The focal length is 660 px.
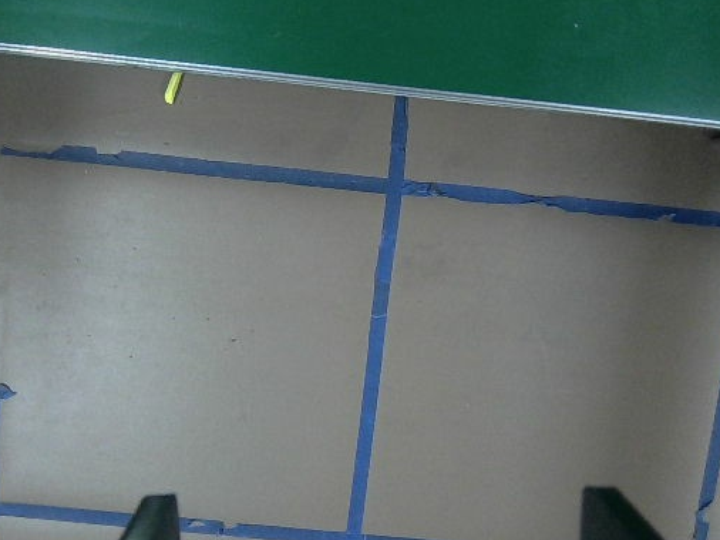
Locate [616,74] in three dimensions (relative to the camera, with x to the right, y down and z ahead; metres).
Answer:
(0.137, -0.104, 0.358)

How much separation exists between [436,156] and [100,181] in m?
0.214

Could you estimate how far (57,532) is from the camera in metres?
0.434

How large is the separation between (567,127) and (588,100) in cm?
7.0

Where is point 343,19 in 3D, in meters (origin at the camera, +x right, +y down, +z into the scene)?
(-0.009, -0.132, 0.346)

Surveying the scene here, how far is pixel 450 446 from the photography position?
0.445 m

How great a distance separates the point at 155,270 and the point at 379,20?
206mm

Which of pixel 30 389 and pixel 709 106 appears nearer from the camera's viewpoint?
pixel 709 106

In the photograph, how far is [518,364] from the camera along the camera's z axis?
441 millimetres

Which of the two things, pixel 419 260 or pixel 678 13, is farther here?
pixel 419 260

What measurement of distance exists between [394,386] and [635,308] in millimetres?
166

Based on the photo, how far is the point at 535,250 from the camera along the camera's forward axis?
43.3 cm

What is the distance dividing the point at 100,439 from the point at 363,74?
288mm

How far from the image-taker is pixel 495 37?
35.3 centimetres

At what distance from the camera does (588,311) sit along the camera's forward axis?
44.0cm

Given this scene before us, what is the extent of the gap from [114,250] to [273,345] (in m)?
0.119

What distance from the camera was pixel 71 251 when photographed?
1.355 ft

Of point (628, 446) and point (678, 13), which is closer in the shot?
point (678, 13)

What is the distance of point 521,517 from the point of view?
0.454 meters

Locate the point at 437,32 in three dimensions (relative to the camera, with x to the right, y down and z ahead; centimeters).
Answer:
(4.1, -12.6, 35.0)

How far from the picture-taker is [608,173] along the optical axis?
431 millimetres
